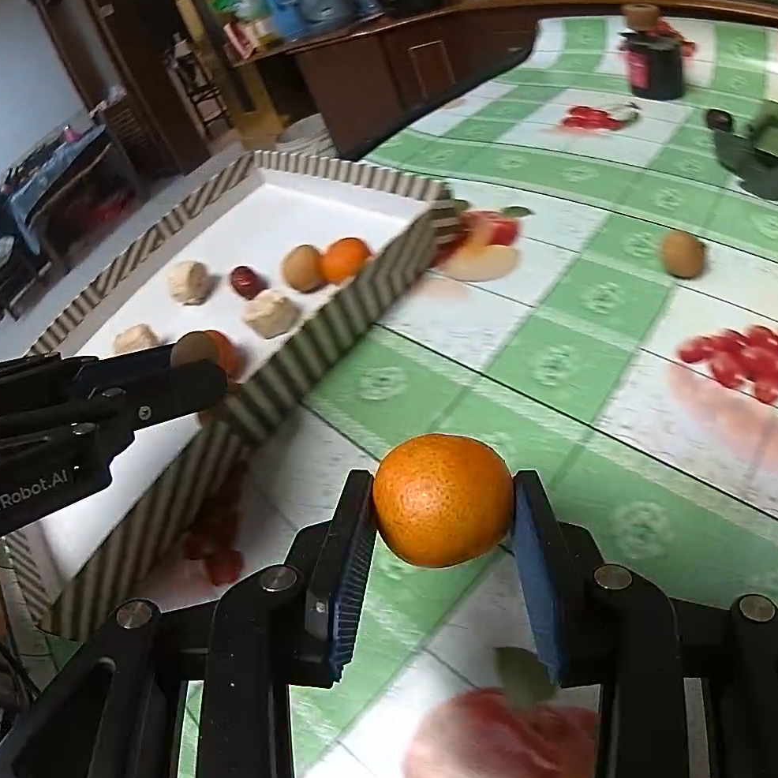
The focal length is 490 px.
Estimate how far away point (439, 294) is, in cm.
26.7
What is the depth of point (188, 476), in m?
0.194
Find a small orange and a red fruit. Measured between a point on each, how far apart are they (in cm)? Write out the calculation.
Small orange: pixel (440, 491), depth ≈ 10.3 cm
Red fruit: pixel (726, 369), depth ≈ 18.6 cm
Gap across the image ≈ 12.9 cm
Depth gap = 18.6 - 10.3 = 8.3 cm
Distance = sqrt(gap across the image^2 + depth gap^2) = sqrt(12.9^2 + 8.3^2) = 15.3 cm
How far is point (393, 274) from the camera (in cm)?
25.9
